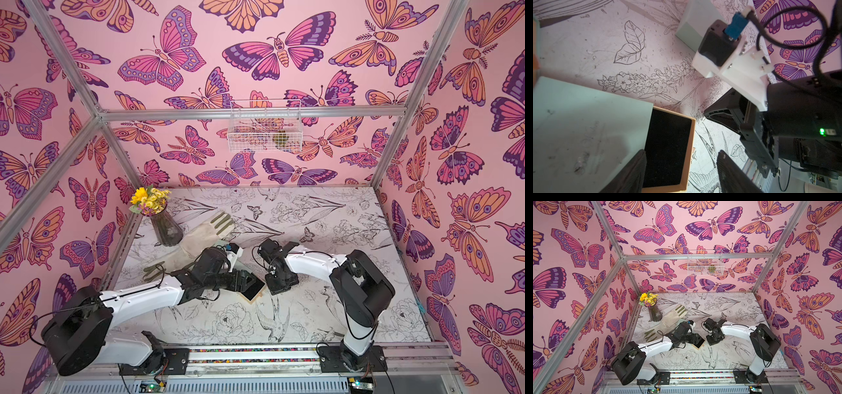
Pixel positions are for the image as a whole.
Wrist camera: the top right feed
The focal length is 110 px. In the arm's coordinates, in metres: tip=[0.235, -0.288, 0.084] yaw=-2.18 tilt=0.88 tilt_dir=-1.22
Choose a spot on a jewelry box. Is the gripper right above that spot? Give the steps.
Jewelry box: pixel (591, 126)
Going straight down, the gripper lands at: (659, 145)
Offset right in the picture ≈ -0.068 m
Offset up in the picture ≈ 0.024 m
Picture right, in the arm's axes = (cos(yaw), sin(yaw)) = (cos(-2.18), sin(-2.18)) = (-0.572, -0.820)
Picture up, in the arm's axes = (-sin(yaw), cos(yaw)) = (0.820, -0.572)
Move = offset right · picture right + offset up · picture up = -0.068 · (-0.572, -0.820) + 0.024 · (0.820, -0.572) = (0.059, 0.042) m
New position = tip + move = (0.235, -0.288) + (0.059, 0.042) = (0.294, -0.246) m
Distance to move = √(0.059² + 0.042²) = 0.072 m
Lined up (within 0.02 m)? 0.072 ≥ 0.02, so no
